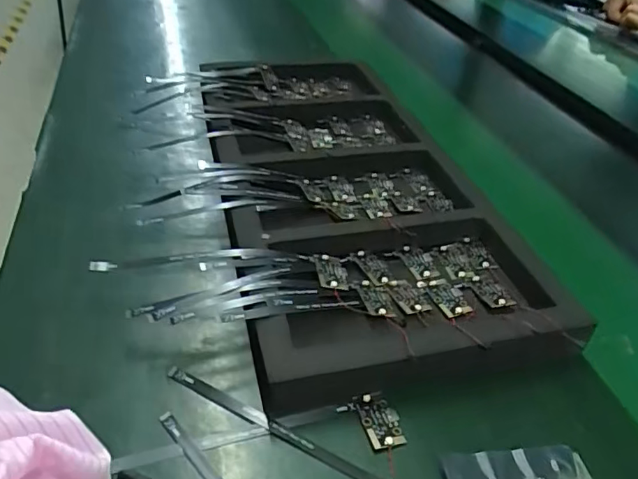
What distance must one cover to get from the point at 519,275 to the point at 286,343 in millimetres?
218

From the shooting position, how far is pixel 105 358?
360 mm

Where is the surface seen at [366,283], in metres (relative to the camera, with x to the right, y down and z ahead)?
(0.034, 0.032, 0.388)

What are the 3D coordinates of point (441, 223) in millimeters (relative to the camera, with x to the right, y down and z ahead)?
(99, -13, 430)

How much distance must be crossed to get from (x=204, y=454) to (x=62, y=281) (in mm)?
183

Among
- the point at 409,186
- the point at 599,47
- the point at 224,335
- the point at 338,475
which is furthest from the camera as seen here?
the point at 599,47

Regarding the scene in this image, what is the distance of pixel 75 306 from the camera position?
384 millimetres

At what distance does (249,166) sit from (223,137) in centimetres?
6.9

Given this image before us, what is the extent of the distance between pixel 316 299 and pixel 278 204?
0.404 feet

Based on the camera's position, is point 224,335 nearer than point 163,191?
Yes

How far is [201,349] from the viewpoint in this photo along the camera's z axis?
369 millimetres

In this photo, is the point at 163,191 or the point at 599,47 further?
the point at 599,47

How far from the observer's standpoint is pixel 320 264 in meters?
0.394

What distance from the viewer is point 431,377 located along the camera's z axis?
0.330 m

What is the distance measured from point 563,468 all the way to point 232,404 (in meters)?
0.193

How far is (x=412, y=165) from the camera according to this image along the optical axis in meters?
0.533

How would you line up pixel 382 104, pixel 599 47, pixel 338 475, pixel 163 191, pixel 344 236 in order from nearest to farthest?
pixel 338 475
pixel 344 236
pixel 163 191
pixel 382 104
pixel 599 47

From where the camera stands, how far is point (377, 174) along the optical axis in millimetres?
526

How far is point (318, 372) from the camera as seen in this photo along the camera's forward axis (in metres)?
0.307

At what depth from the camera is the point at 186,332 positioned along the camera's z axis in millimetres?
365

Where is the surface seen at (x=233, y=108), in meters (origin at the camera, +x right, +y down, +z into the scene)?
(-0.093, -0.142, 0.577)

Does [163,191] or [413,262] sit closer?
[413,262]

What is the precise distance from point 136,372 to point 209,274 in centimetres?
7.9
